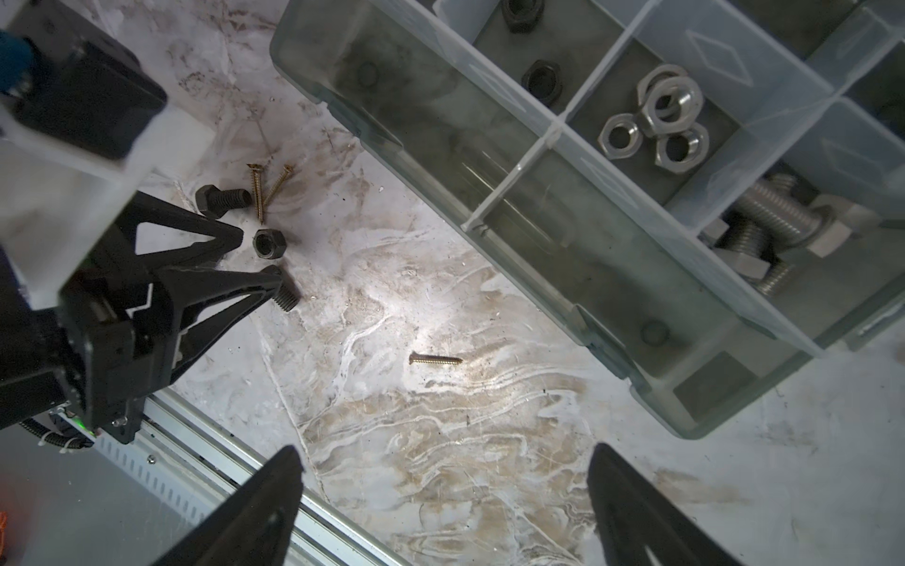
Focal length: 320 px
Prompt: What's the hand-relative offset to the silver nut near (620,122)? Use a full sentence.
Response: In the end effector's own frame, reaching the silver nut near (620,122) takes a move of 9.7 cm right, 8.2 cm up and 12.8 cm forward.

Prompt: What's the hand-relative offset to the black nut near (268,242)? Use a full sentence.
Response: In the end effector's own frame, reaching the black nut near (268,242) takes a move of 13.6 cm left, 0.1 cm up and 17.4 cm forward.

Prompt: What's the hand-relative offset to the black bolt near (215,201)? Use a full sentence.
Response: In the end effector's own frame, reaching the black bolt near (215,201) takes a move of 17.4 cm left, 3.0 cm up and 18.2 cm forward.

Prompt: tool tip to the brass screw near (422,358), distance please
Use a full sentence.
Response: The straight-line distance between the gripper tips and the brass screw near (422,358) is 14.4 cm.

